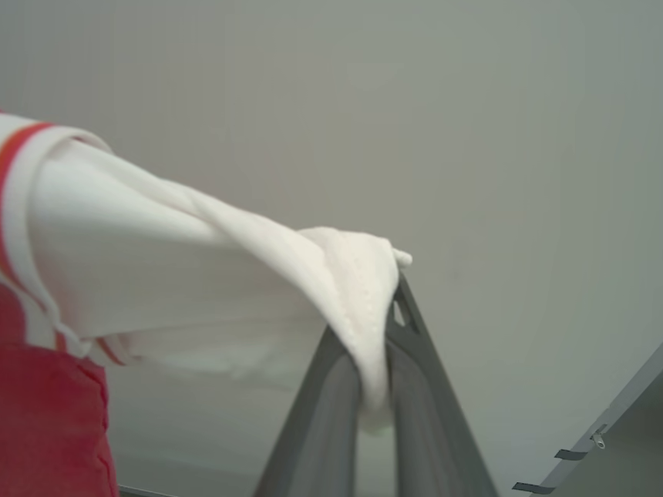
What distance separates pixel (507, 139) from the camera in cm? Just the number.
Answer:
30.8
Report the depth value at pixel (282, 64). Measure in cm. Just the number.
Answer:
30.1
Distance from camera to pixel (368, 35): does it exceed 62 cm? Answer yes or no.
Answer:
no
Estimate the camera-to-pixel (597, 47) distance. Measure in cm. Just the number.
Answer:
27.2
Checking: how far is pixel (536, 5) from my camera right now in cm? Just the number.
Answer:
26.8
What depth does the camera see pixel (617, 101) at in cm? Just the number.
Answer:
28.5
